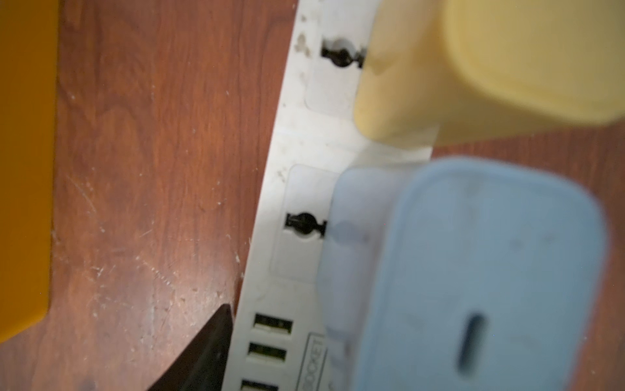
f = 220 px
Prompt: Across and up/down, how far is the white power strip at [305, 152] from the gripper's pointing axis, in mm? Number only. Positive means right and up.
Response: [-1, 67]

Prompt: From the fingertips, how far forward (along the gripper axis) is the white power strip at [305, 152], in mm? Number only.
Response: 8

